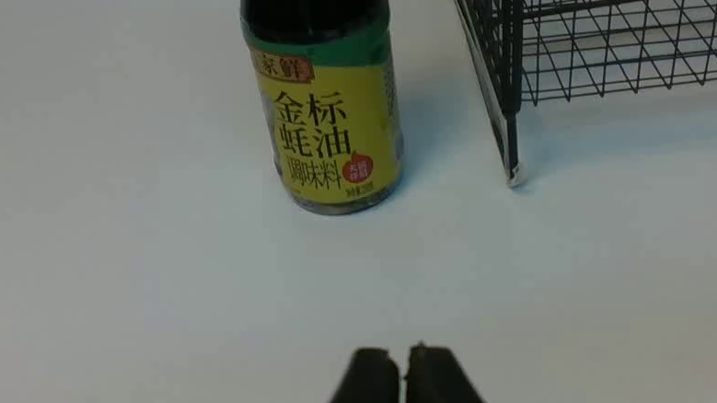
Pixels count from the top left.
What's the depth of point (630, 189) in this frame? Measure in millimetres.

348

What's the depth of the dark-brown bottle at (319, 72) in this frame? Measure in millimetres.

306

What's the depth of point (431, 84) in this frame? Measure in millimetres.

423

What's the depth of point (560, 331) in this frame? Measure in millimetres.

296

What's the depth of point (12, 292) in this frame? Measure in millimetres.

342

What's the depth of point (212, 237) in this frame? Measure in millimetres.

353

